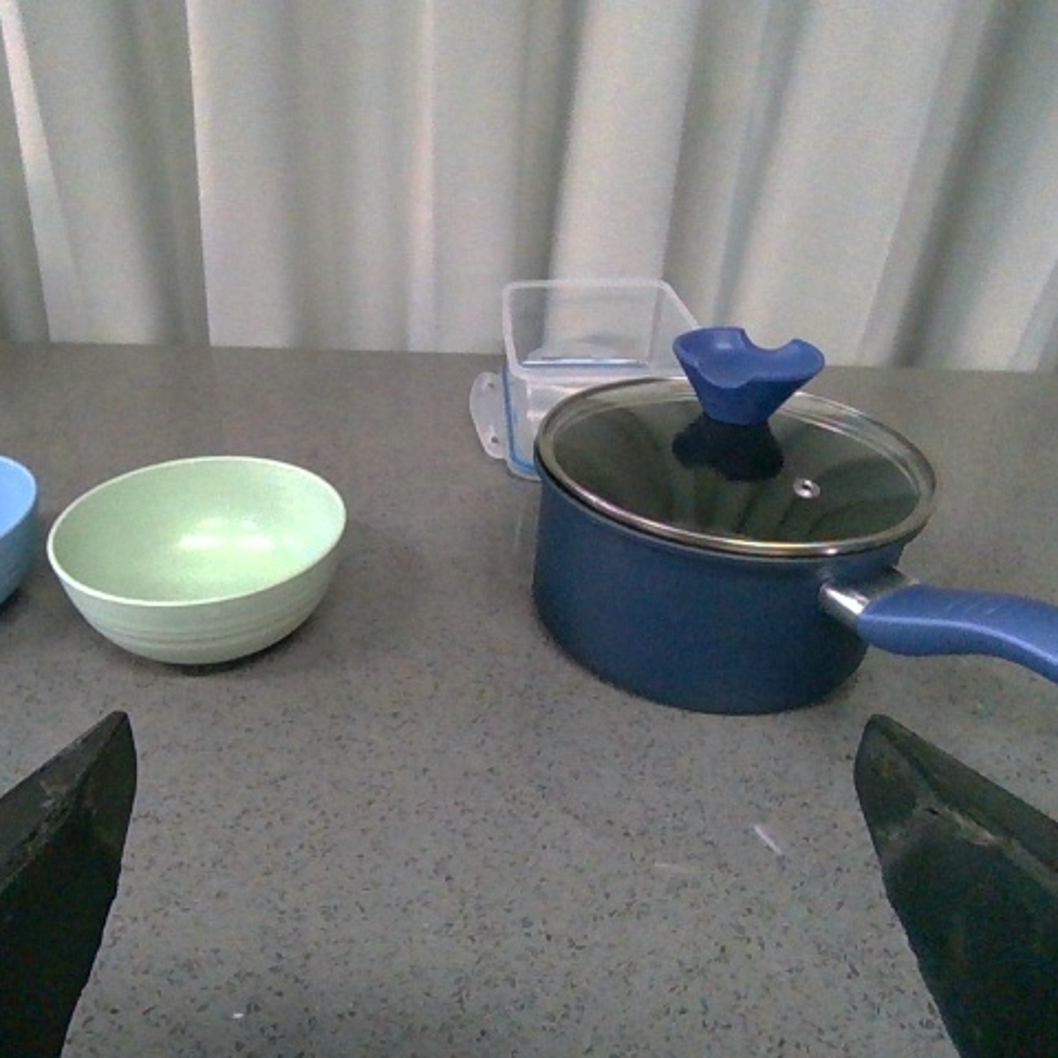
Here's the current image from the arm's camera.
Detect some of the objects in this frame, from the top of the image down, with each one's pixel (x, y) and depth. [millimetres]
clear plastic container: [563, 338], 751 mm
green bowl: [212, 558], 462 mm

